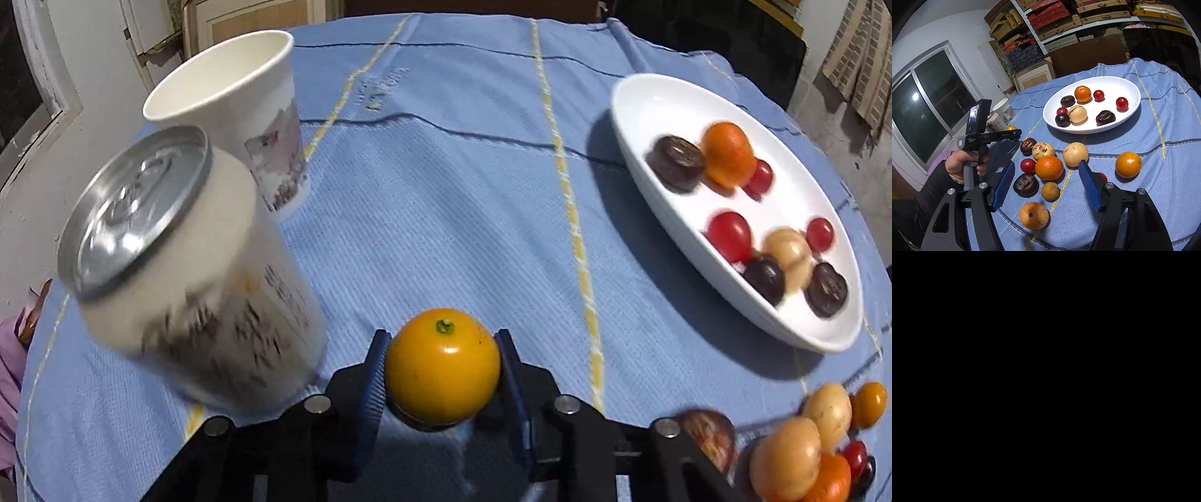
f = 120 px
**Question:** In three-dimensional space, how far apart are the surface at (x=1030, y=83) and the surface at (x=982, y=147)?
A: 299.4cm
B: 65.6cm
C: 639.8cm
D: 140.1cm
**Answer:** D

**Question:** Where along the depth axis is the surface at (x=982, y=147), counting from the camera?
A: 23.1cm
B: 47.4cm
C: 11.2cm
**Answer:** A

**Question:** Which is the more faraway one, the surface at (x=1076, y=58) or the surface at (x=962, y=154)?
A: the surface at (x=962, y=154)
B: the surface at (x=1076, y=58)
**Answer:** B

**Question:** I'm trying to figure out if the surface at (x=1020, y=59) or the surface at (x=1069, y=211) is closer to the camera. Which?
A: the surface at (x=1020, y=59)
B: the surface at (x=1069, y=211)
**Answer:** B

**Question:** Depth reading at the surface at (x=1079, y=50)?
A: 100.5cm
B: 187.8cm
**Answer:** A

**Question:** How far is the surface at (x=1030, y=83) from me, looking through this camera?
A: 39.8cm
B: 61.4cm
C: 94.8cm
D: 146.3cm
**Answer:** D

